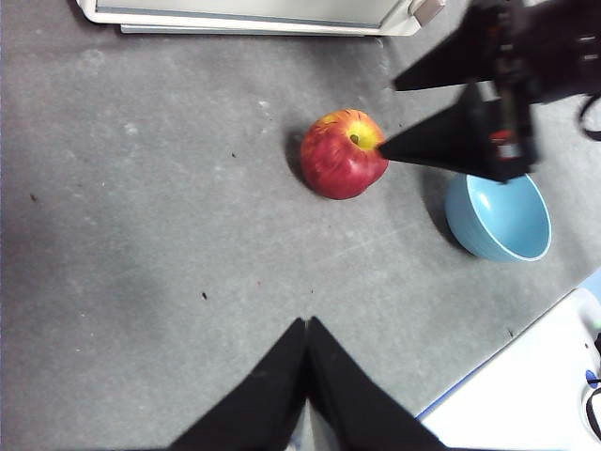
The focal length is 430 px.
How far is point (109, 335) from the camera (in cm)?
26.5
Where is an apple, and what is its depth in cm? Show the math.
Location: (343, 153)
Opposite edges: (307, 182), (376, 126)
Size in the image = sqrt((376 - 307)**2 + (182 - 126)**2) = 89 px
Physical size ~ 7.9 cm
Distance = focal length * physical size / size in the image = 430 * 7.9 / 89 = 38.2 cm
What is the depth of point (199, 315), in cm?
29.6
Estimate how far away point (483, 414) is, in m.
0.39
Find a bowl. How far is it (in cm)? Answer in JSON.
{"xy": [498, 219], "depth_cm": 49.0}
